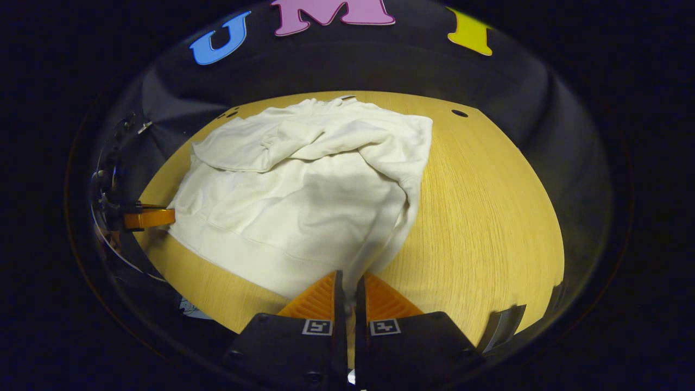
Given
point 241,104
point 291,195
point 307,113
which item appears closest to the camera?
point 291,195

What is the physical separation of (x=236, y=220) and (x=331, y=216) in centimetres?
12.0

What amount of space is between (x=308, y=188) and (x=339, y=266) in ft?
0.387

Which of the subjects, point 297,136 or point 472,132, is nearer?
point 297,136

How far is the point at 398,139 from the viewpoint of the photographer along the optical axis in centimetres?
26.1

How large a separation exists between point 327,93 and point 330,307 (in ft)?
2.217

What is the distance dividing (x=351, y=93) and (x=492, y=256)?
0.623 meters

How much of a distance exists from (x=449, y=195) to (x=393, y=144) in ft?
0.397

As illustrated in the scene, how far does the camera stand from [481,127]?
338 mm

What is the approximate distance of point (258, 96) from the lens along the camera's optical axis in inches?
21.72

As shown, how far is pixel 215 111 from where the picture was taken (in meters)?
0.569

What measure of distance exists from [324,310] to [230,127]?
22.27 inches

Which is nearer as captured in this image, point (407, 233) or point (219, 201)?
point (407, 233)

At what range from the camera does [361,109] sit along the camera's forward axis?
0.360 meters

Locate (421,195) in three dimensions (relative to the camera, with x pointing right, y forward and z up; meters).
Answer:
(0.092, 0.207, 0.006)

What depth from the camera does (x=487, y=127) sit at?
33.9cm

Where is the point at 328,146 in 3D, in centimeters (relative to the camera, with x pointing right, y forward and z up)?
(-3.2, 25.8, 9.4)

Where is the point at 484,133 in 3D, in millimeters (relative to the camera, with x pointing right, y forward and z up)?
(350, 316, 194)

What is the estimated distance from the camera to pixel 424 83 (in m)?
0.425

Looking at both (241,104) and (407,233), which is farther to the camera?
(241,104)

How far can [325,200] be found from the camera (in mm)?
200

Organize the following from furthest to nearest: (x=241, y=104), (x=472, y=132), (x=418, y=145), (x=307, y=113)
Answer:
(x=241, y=104), (x=307, y=113), (x=472, y=132), (x=418, y=145)

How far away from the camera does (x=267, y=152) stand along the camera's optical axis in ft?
0.792
